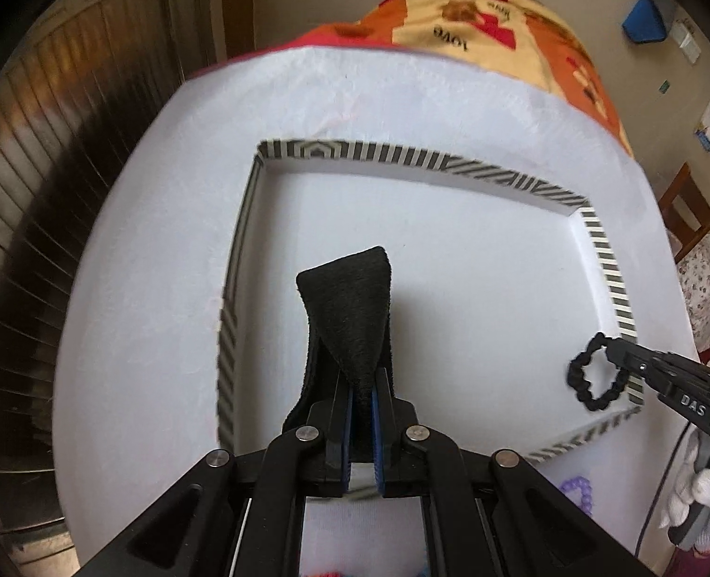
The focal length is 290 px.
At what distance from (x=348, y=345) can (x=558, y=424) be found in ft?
0.623

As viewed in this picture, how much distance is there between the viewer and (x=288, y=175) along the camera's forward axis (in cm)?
21.7

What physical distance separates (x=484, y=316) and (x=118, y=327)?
0.873ft

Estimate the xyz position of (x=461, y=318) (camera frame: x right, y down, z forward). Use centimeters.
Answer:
(7.4, 2.0, 19.1)

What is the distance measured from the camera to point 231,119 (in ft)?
0.755

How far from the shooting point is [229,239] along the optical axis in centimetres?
19.0

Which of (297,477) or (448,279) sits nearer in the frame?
(297,477)

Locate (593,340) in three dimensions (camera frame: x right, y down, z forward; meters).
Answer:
(0.202, 0.042, 0.179)

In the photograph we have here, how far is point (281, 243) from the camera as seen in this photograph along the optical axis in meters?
0.194

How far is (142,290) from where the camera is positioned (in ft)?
0.547

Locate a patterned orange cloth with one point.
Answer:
(503, 29)

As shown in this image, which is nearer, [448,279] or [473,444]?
[473,444]

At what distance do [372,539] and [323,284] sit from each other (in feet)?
0.517

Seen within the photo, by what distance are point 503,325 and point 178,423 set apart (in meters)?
0.233

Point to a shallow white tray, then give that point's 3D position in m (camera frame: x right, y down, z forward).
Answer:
[606,268], at (0.253, -0.024, 0.208)

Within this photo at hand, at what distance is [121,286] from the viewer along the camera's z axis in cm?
16.5

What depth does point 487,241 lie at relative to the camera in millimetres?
220

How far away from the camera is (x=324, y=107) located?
0.238 m

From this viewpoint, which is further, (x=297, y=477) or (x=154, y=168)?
(x=154, y=168)

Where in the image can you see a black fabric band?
[351,312]
